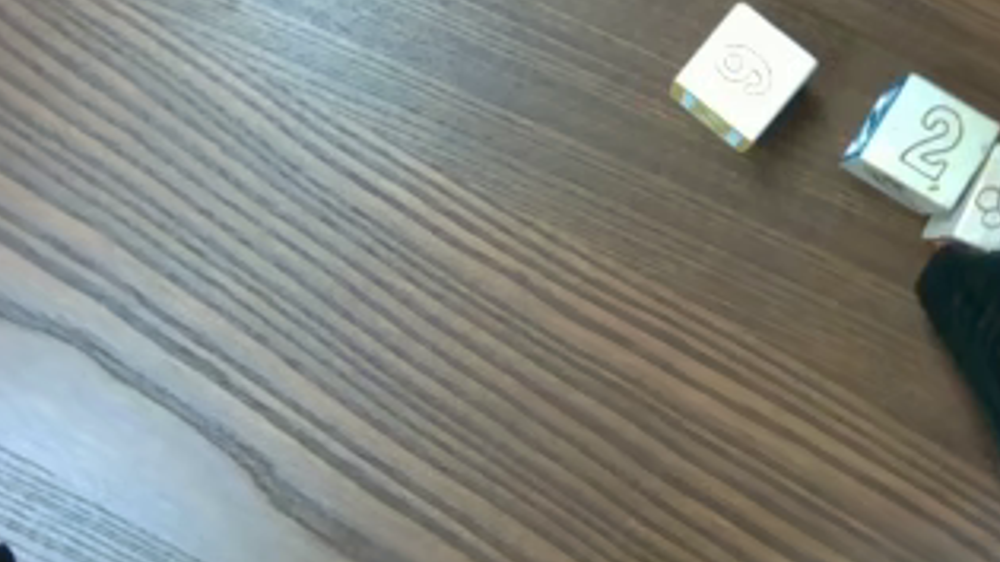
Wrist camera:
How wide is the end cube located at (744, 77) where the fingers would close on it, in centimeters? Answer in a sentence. The end cube located at (744, 77) measures 2.9 cm across.
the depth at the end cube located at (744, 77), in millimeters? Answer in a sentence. The camera is separated from the end cube located at (744, 77) by 296 mm.
